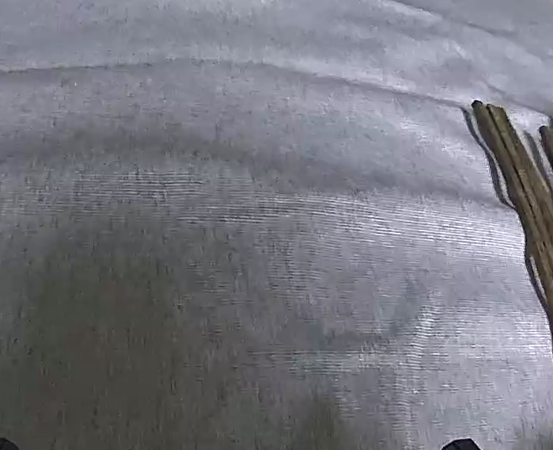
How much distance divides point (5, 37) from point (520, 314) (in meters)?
0.319

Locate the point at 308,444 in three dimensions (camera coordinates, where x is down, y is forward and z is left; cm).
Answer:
(7.4, 15.4, -1.2)

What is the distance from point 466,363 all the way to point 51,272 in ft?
0.562

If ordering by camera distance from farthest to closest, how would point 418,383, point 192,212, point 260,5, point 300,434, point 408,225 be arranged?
point 260,5 > point 408,225 > point 192,212 > point 418,383 > point 300,434

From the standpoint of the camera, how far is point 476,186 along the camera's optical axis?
0.826ft

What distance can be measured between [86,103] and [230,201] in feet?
0.297

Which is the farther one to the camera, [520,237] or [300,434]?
[520,237]

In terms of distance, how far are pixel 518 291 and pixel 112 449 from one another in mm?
195

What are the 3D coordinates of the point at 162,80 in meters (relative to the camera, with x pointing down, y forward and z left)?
(-0.077, 0.243, 0.058)

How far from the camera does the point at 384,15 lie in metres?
0.347

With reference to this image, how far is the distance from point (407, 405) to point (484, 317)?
0.061 metres

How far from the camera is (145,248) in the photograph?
0.183 m

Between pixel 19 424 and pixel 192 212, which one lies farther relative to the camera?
pixel 192 212

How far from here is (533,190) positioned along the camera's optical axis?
25.6 centimetres

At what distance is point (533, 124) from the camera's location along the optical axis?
0.313 metres

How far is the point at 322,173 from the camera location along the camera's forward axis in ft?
0.743

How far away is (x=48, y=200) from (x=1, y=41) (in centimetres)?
13.3

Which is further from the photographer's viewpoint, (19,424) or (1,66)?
(1,66)

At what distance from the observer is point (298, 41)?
0.964 feet

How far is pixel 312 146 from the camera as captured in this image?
0.778 ft

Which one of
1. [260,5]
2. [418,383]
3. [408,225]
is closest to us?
[418,383]

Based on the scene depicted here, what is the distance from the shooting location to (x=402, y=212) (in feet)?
0.738

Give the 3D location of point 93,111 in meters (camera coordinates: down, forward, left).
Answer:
(-0.057, 0.220, 0.086)
